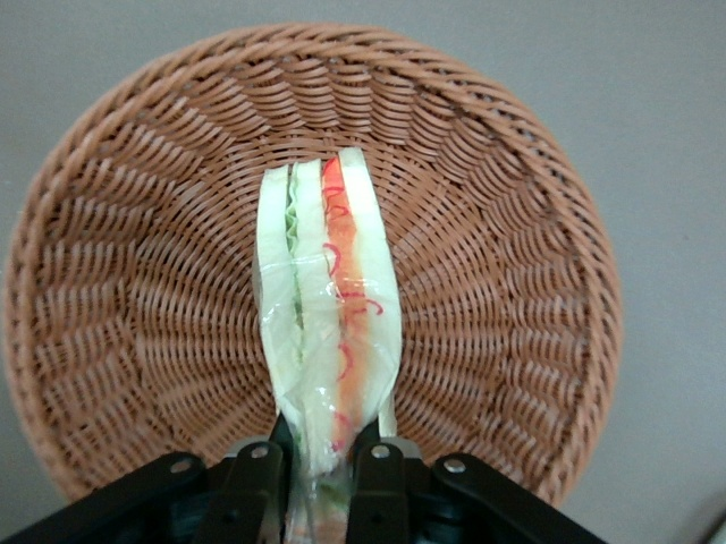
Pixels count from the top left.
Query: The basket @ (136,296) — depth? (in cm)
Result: 24.8 centimeters
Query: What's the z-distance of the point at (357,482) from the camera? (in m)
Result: 0.103 meters
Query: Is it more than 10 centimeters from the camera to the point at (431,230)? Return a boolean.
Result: True
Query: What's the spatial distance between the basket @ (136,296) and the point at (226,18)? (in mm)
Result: 161 millimeters
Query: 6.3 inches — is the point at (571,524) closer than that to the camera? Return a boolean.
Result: True
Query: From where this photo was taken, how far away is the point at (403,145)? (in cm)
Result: 23.2 centimeters
